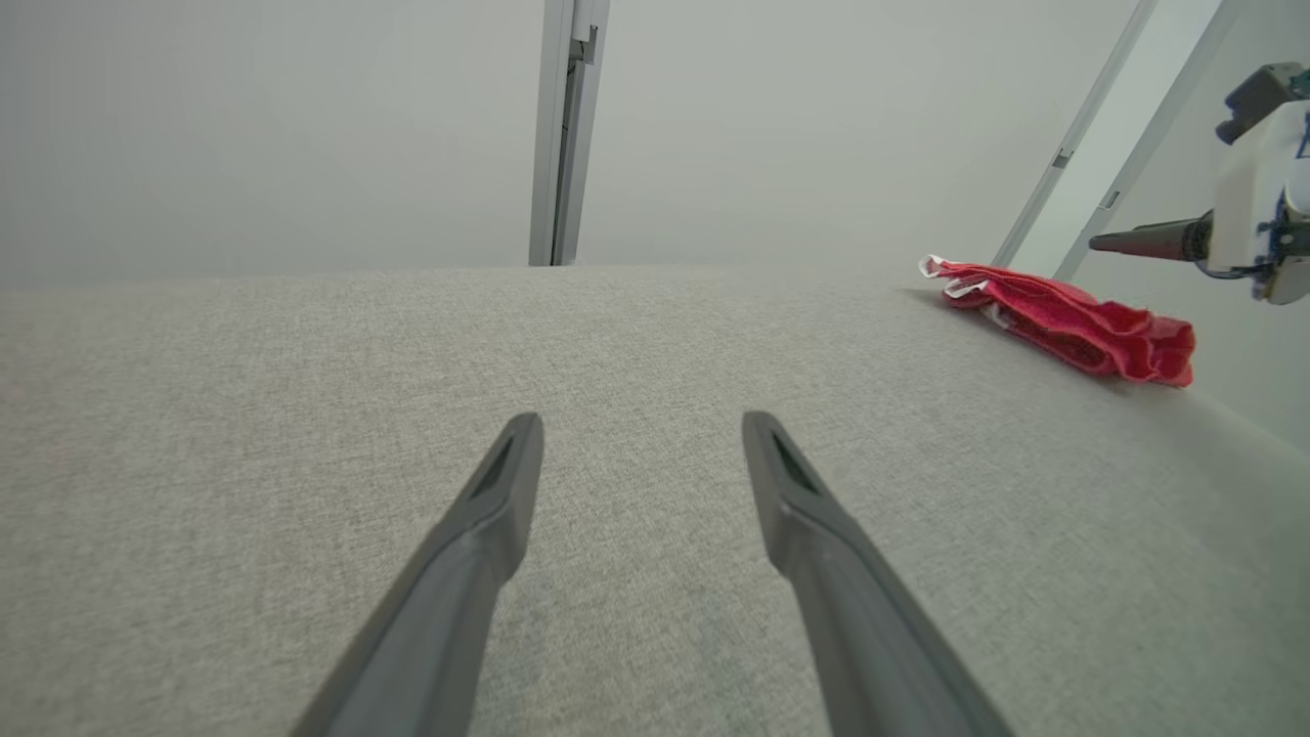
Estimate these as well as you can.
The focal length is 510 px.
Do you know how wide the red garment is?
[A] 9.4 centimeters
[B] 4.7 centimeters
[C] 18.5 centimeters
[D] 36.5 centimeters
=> B
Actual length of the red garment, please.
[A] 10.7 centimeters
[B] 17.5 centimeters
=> B
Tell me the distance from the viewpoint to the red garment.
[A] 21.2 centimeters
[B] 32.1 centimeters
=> B
